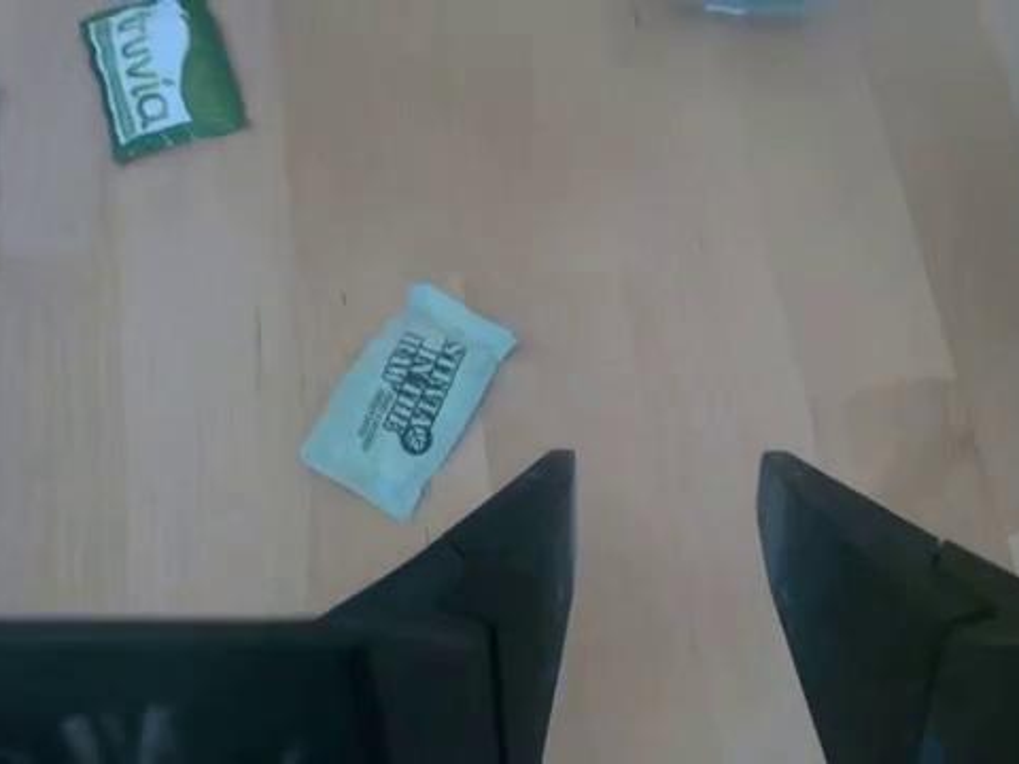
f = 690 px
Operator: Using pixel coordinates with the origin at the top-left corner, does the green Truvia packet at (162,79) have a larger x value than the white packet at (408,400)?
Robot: no
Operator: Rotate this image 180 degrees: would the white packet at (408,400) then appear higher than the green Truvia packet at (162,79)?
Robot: yes
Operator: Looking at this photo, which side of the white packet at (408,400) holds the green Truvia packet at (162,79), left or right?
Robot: left
